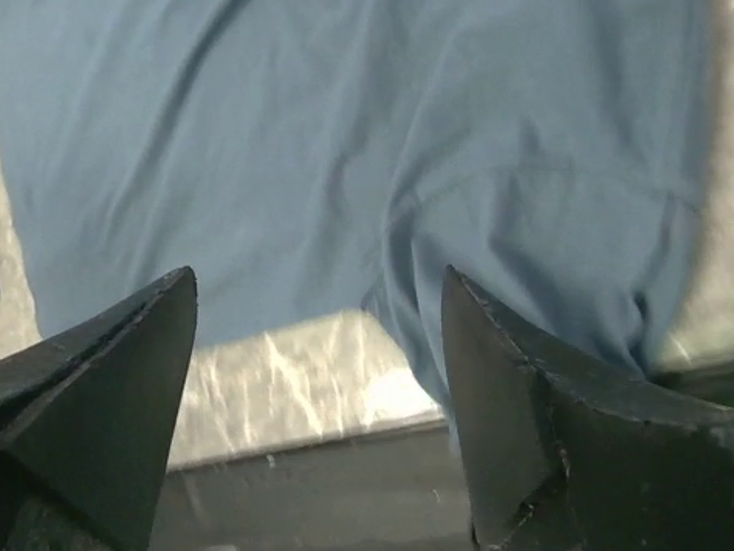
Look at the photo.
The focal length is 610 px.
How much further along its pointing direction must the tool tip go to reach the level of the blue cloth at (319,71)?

0.229 meters

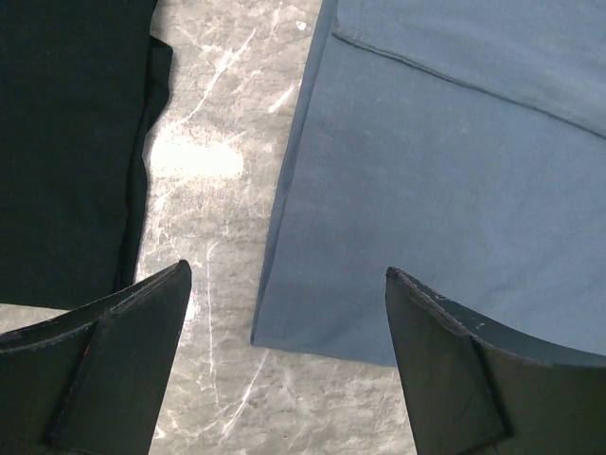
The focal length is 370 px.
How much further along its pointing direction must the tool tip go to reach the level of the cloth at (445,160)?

0.148 meters

